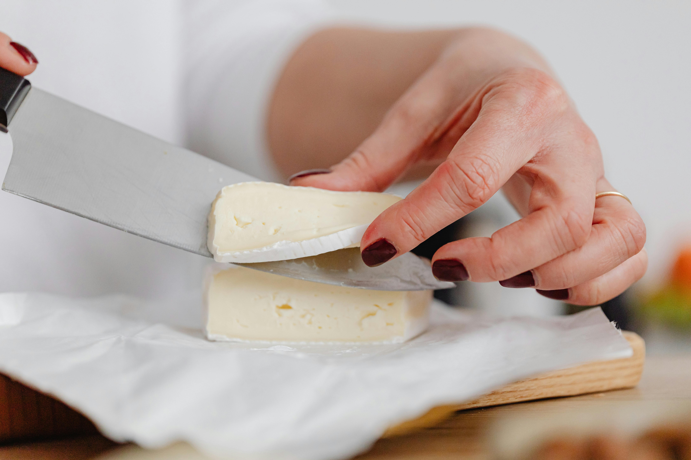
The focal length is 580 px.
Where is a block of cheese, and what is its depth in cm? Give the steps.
Location: (307, 310)
Edges: (206, 301), (428, 318)
Apparent size = √((428 − 206)² + (318 − 301)²) = 223 px
Real size ≈ 8.3 cm
Distance from the camera = focal length × real size ÷ apparent size = 580 × 8.3 ÷ 223 = 21.6 cm
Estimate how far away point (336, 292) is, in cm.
21.6
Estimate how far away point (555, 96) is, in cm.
19.3
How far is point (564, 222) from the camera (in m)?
0.18
